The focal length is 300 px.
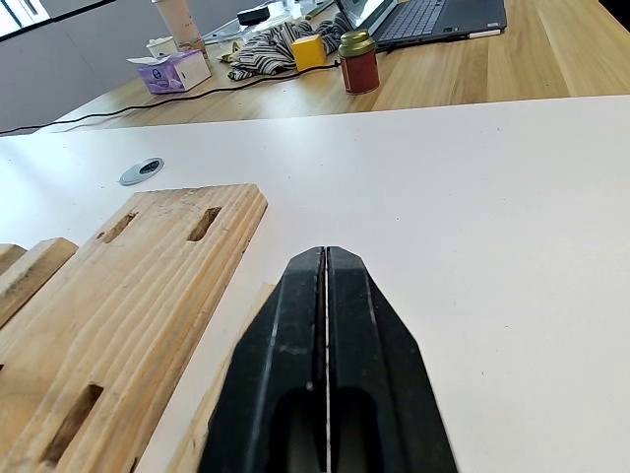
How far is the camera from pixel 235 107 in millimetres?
499

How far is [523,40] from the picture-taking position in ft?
1.343

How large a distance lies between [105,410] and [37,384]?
0.051m

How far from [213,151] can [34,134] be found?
0.580 metres

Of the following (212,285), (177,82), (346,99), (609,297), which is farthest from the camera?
(177,82)

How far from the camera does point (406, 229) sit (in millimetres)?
208

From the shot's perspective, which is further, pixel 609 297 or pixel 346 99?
pixel 346 99

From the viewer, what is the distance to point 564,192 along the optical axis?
0.196m

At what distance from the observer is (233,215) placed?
0.750 ft

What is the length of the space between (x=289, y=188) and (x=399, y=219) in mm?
109

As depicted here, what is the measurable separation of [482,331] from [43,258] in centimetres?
34.2

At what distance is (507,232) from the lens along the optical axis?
0.186m

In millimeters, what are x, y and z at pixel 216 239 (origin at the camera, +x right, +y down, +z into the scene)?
(-75, -4, 211)

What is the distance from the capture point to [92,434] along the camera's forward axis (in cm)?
13.6

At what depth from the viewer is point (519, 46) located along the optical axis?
0.398 meters

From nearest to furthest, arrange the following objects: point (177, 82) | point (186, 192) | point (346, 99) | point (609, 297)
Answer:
point (609, 297) → point (186, 192) → point (346, 99) → point (177, 82)

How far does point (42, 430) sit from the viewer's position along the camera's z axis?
0.140m

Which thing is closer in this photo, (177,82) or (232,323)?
(232,323)

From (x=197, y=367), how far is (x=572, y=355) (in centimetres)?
18.9

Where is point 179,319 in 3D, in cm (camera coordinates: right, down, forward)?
(-8.4, 4.4, 17.6)

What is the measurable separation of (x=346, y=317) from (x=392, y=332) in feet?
0.033

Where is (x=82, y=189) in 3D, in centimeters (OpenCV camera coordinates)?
(-31.0, -7.2, 38.7)
